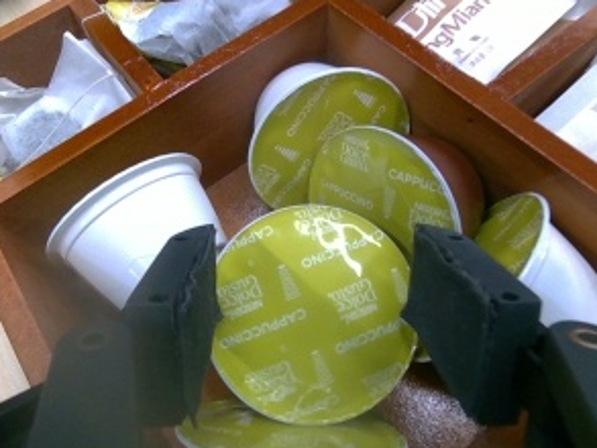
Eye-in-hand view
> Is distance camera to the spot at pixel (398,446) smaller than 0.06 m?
no
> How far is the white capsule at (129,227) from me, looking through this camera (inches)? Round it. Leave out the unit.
5
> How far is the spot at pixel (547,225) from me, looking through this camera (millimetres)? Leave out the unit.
100
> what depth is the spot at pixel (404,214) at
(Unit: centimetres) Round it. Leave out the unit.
11
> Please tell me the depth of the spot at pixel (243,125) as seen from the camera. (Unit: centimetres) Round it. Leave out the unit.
16
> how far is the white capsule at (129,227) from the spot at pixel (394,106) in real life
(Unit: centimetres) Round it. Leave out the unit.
9
